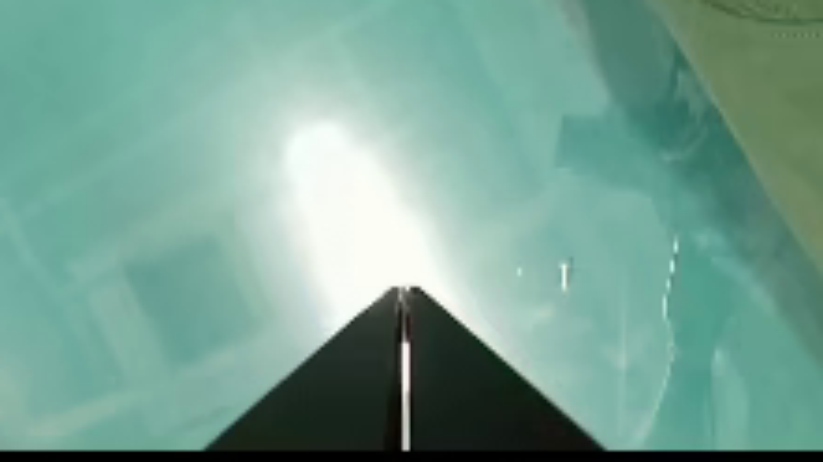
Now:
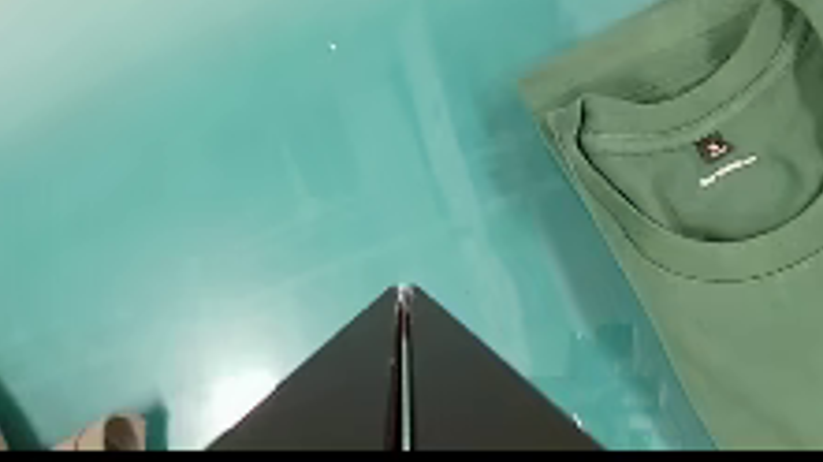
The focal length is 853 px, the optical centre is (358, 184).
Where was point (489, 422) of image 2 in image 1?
on the gripper
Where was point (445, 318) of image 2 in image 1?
on the gripper
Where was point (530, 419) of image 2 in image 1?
on the gripper
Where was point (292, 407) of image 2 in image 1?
on the gripper
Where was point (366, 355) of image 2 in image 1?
on the gripper
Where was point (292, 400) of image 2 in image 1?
on the gripper
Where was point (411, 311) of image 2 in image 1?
on the gripper
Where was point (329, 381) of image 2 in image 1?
on the gripper
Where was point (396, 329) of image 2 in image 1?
on the gripper
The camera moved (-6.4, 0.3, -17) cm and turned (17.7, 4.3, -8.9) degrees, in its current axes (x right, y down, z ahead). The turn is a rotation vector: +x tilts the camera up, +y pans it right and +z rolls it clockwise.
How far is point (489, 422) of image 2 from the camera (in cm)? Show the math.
In image 1: it moves with the camera, so can't triangulate
Depth ≈ 11.0 cm
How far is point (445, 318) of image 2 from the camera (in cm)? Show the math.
In image 1: it moves with the camera, so can't triangulate
Depth ≈ 15.0 cm
